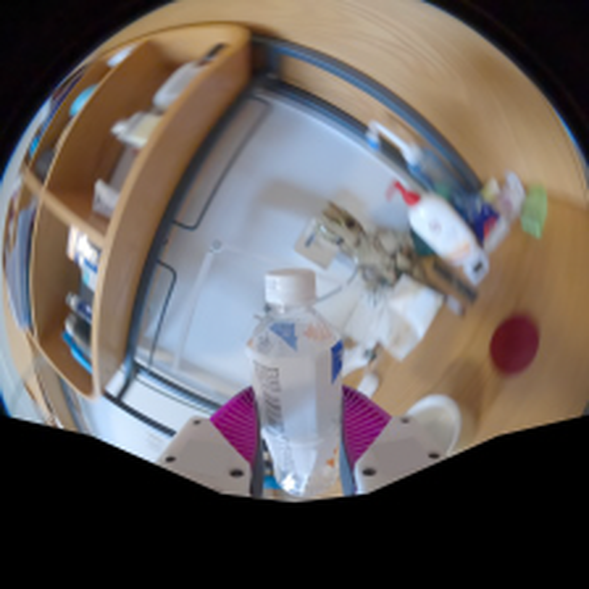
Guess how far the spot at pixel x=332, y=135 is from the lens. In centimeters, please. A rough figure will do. 45 cm
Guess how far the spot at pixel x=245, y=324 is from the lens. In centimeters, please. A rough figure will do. 57 cm
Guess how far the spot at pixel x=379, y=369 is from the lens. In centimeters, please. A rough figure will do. 42 cm
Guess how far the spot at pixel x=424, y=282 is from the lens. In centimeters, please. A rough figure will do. 41 cm
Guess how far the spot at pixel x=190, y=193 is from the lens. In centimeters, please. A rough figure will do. 46 cm
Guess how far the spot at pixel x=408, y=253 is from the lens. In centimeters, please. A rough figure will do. 43 cm
